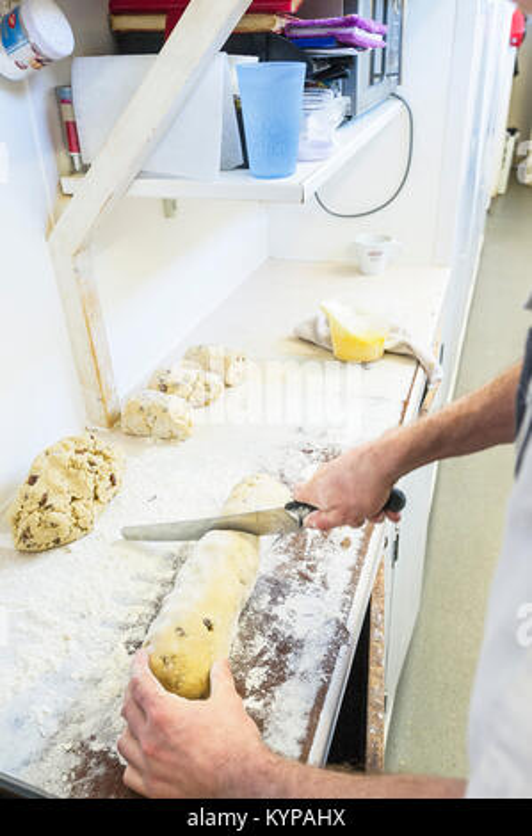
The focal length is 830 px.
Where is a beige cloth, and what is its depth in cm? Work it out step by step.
Position in the image: (392, 344)
Endpoints: (299, 324), (436, 360)
Size in the image = sqrt((436 - 299)**2 + (360 - 324)**2) = 142 px
Actual size ~ 27.0 cm
Distance from the camera = focal length * actual size / size in the image = 830 * 27.0 / 142 = 157.8 cm
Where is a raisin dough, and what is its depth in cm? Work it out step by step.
Position in the image: (210, 596)
Endpoints: (168, 689), (266, 475)
Size in the image = sqrt((266 - 168)**2 + (689 - 475)**2) = 235 px
Actual size ~ 27.9 cm
Distance from the camera = focal length * actual size / size in the image = 830 * 27.9 / 235 = 98.5 cm
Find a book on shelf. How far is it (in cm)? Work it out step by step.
Position in the image: (175, 16)
Endpoints: (111, 22), (289, 22)
Size in the image = 289 - 111 = 178 px
Actual size ~ 27.3 cm
Distance from the camera = focal length * actual size / size in the image = 830 * 27.3 / 178 = 127.3 cm
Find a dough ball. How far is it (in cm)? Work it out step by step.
Position in the image: (64, 493)
Endpoints: (16, 546), (107, 445)
Size in the image = sqrt((107 - 16)**2 + (546 - 445)**2) = 136 px
Actual size ~ 18.8 cm
Distance from the camera = focal length * actual size / size in the image = 830 * 18.8 / 136 = 114.7 cm
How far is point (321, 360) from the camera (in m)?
1.59
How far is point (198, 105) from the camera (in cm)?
115.4
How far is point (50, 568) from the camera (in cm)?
110.3
